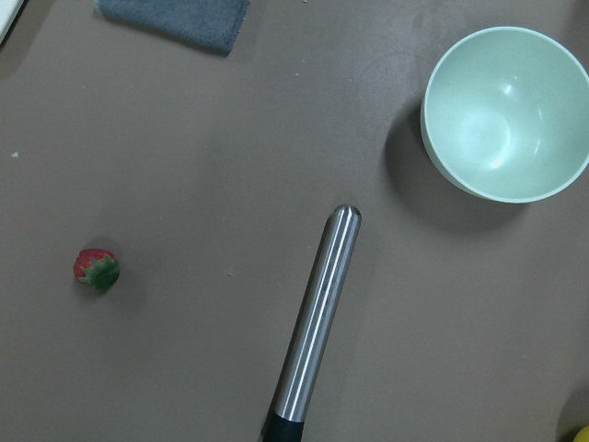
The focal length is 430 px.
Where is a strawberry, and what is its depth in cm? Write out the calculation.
Pixel: (95, 266)
Endpoints: (76, 259), (117, 276)
Size in the image = √((117 − 76)² + (276 − 259)²) = 44 px
Real size ≈ 3.3 cm
Depth = focal length × real size ÷ size in the image = 430 × 3.3 ÷ 44 = 32.2 cm
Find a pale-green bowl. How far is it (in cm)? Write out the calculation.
Pixel: (506, 103)
Endpoints: (505, 27), (505, 201)
Size in the image = 201 − 27 = 174 px
Real size ≈ 13.2 cm
Depth = focal length × real size ÷ size in the image = 430 × 13.2 ÷ 174 = 32.6 cm
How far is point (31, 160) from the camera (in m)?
0.353
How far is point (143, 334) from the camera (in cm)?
34.5
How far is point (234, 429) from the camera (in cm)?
34.2
